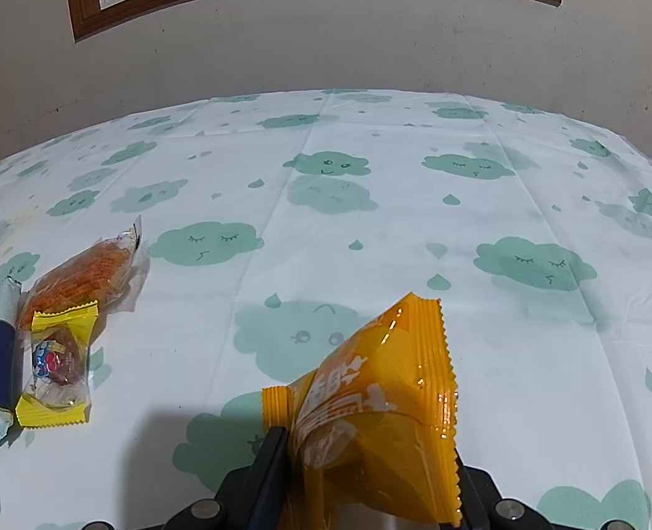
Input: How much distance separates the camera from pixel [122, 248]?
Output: 18.6 cm
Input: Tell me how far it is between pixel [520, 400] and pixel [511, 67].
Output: 115.0 cm
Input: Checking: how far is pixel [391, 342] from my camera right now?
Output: 9.6 cm
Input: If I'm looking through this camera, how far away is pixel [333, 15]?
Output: 93.9 cm
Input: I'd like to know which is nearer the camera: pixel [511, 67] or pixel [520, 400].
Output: pixel [520, 400]
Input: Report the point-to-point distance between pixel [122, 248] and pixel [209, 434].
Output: 11.5 cm
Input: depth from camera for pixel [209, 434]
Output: 12.6 cm
